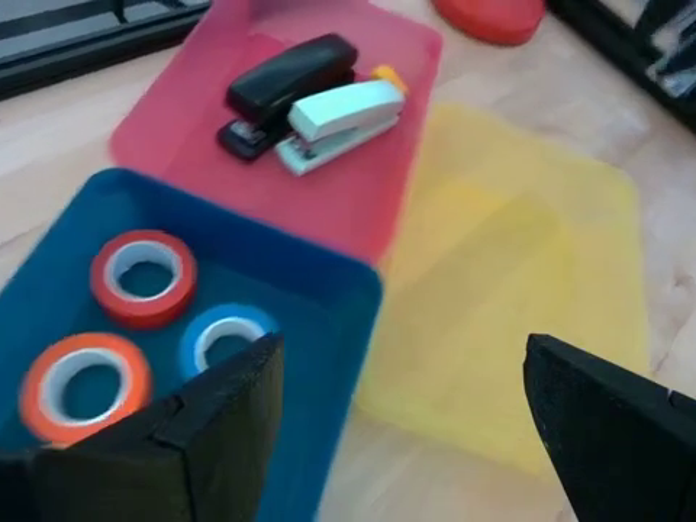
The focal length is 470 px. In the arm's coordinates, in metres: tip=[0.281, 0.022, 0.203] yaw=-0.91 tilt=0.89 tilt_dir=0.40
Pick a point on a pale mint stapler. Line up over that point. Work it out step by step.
Pale mint stapler: pixel (345, 118)
Where the gripper would land: (270, 456)
Offset right in the picture ≈ 0.029 m
Offset up in the picture ≈ 0.245 m
Picture right, in the arm's axes = (cos(yaw), sin(yaw)) = (cos(-0.91), sin(-0.91)) = (0.614, -0.790)
Picture up, in the arm's axes = (-sin(yaw), cos(yaw)) = (0.790, 0.614)
Move = offset right * picture right + offset up * picture up = 0.029 * (0.614, -0.790) + 0.245 * (0.790, 0.614) = (0.211, 0.128) m
Goal = tip + move = (0.281, 0.022) + (0.211, 0.128) = (0.492, 0.150) m
Distance to move = sqrt(0.211^2 + 0.128^2) = 0.247 m
Lined up before moving (within 0.02 m)? 0.247 >= 0.02, so no
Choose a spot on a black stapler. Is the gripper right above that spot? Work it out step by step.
Black stapler: pixel (289, 87)
Where the gripper would land: (270, 456)
Offset right in the picture ≈ -0.017 m (measured in the arm's xy plane; from this camera angle, the point appears right of the landing spot)
Offset up in the picture ≈ 0.262 m
Picture right, in the arm's axes = (cos(yaw), sin(yaw)) = (cos(-0.91), sin(-0.91)) = (0.614, -0.790)
Picture up, in the arm's axes = (-sin(yaw), cos(yaw)) = (0.790, 0.614)
Move = offset right * picture right + offset up * picture up = -0.017 * (0.614, -0.790) + 0.262 * (0.790, 0.614) = (0.197, 0.174) m
Goal = tip + move = (0.281, 0.022) + (0.197, 0.174) = (0.478, 0.196) m
Distance to move = sqrt(0.197^2 + 0.174^2) = 0.263 m
Lined up (within 0.02 m)? 0.263 >= 0.02, so no
